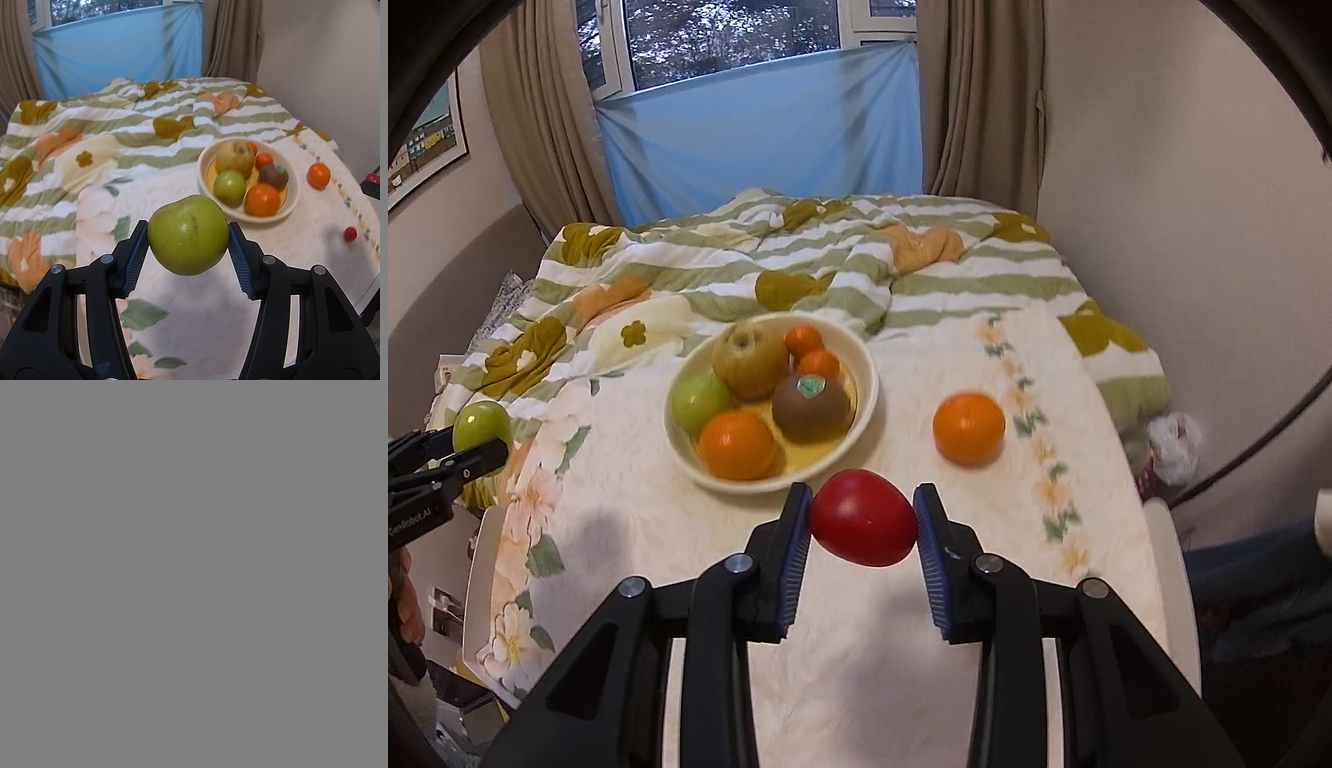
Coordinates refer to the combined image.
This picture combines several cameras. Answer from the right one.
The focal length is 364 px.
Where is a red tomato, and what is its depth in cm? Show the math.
Location: (863, 520)
Edge pixels: (839, 558), (890, 482)
Size in pixels = √((890 − 839)² + (558 − 482)²) = 92 px
Physical size ≈ 2.8 cm
Depth = focal length × physical size / size in pixels = 364 × 2.8 / 92 = 11.1 cm
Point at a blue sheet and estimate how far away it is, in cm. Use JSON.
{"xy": [766, 136], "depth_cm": 110.4}
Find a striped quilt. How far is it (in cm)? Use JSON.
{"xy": [800, 259], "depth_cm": 87.1}
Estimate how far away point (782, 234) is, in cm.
99.9
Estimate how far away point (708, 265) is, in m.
0.835
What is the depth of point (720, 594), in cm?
6.3
